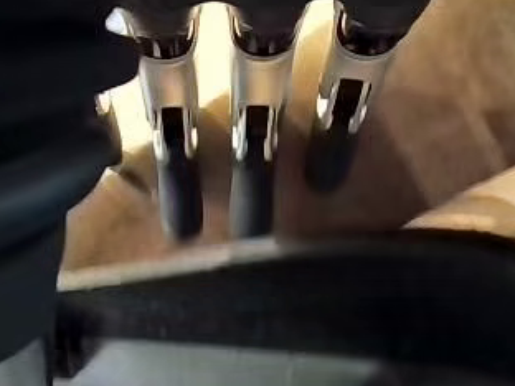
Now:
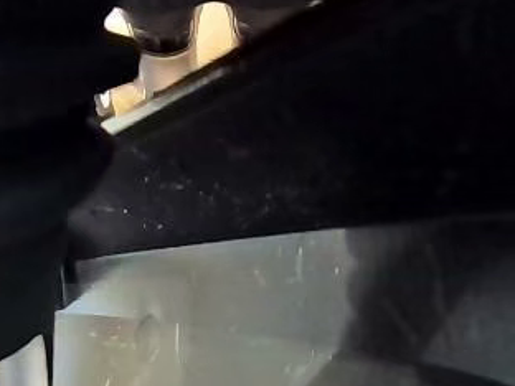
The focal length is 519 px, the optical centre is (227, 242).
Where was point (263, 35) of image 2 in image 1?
moved
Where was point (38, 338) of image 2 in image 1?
on the gripper
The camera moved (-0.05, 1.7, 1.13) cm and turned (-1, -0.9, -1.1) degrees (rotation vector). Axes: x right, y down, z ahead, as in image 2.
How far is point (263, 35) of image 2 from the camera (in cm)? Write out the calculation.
Match in image 1: it moved, so can't triangulate
Depth by eye ≈ 6.6 cm
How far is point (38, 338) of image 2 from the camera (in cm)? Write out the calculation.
Match in image 1: it moves with the camera, so can't triangulate
Depth by eye ≈ 6.7 cm
